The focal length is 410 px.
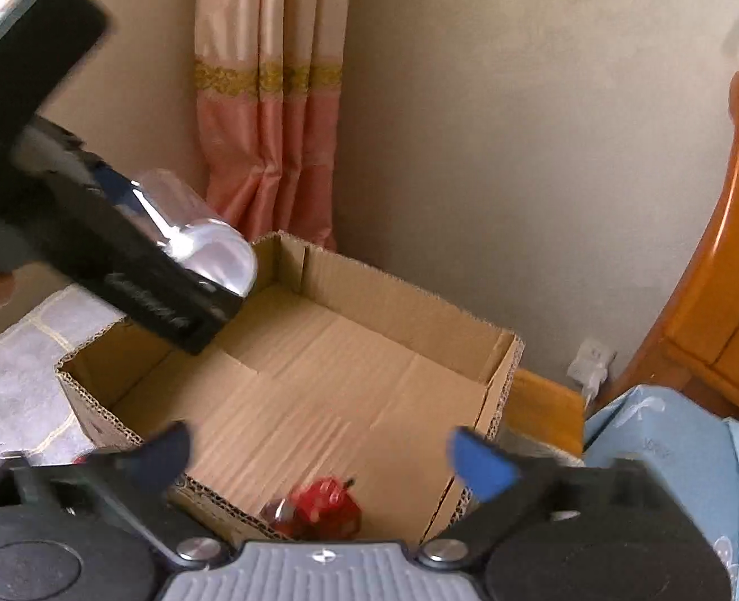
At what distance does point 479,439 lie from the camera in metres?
0.120

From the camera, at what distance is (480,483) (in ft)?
0.368

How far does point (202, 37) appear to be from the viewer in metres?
0.538

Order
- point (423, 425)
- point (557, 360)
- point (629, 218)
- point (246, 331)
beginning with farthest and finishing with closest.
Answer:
1. point (557, 360)
2. point (629, 218)
3. point (246, 331)
4. point (423, 425)

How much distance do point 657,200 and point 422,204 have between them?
508mm

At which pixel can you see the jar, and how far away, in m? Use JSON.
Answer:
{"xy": [203, 238], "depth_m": 0.194}

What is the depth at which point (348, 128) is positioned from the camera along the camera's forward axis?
0.896 metres

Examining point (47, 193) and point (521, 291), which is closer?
point (47, 193)

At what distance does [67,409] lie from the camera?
267 millimetres

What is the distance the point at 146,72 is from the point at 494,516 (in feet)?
2.378

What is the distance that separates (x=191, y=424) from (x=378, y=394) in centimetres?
15.1

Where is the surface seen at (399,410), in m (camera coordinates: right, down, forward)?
(0.025, 0.089, 0.332)

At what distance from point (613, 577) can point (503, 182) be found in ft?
2.746

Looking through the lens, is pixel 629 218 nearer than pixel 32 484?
No

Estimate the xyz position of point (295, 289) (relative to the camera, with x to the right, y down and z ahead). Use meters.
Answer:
(-0.074, -0.012, 0.418)

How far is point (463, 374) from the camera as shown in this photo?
37.8 cm

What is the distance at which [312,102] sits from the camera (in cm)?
66.1

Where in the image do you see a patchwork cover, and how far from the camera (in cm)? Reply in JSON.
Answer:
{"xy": [1, 373], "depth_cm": 26.8}

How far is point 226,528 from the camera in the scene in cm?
18.4
